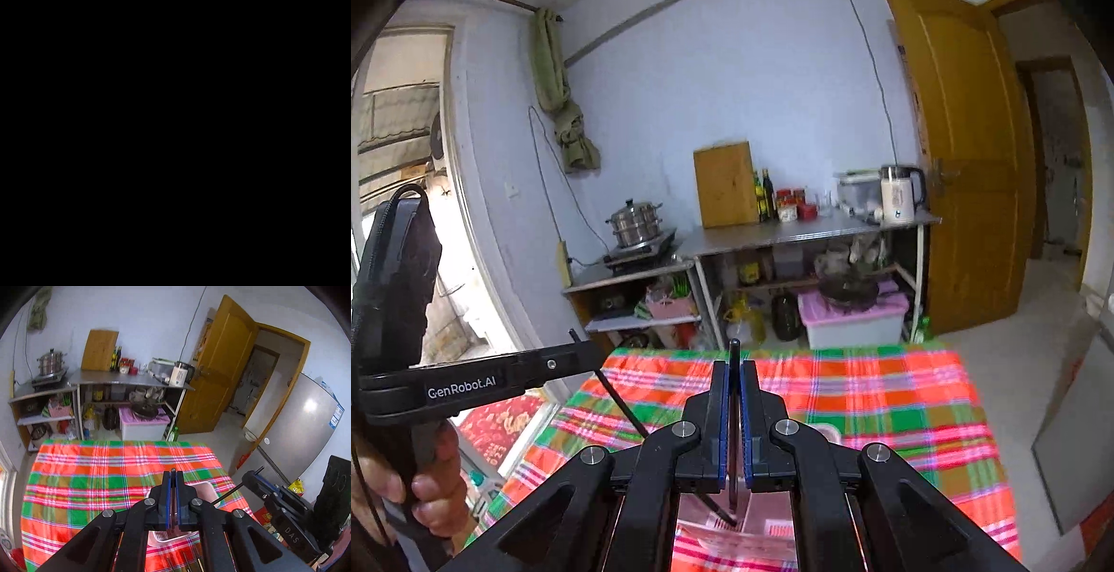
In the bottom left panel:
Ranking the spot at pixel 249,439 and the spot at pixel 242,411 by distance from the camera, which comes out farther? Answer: spot at pixel 242,411
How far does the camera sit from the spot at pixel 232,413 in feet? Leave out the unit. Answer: 11.1
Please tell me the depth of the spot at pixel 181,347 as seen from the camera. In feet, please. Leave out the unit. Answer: 4.5
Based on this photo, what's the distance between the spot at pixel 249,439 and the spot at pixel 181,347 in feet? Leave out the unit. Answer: 7.1
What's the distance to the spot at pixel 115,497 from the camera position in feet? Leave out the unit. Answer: 1.0
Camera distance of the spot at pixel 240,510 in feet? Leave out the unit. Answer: 0.2
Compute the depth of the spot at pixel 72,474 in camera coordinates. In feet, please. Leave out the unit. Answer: 1.0
